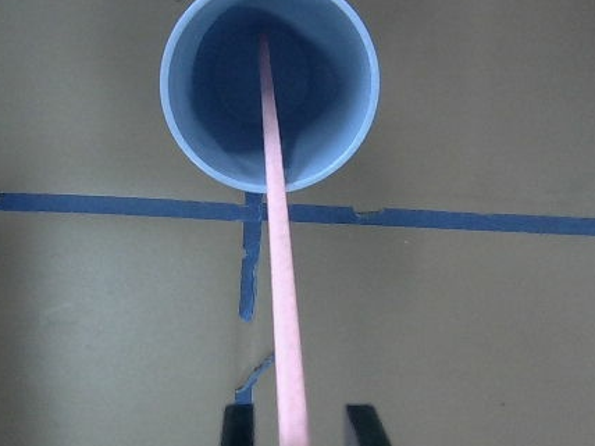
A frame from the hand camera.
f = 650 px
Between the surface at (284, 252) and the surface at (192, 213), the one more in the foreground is the surface at (284, 252).
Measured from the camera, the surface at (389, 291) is 37 centimetres away.
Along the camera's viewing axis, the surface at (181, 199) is 35 centimetres out.
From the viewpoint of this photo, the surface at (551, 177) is 36 centimetres away.
